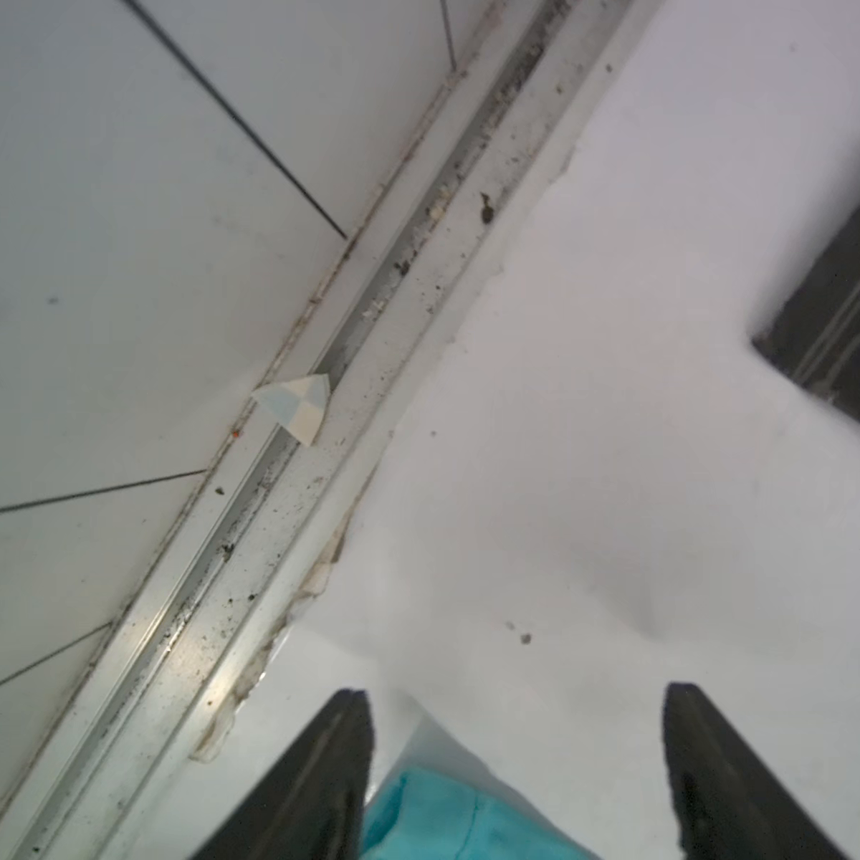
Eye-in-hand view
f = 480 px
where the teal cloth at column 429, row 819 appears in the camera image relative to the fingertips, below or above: Below.
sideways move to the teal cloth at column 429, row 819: Left 1.5 centimetres.
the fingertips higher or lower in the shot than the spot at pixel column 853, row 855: Higher.
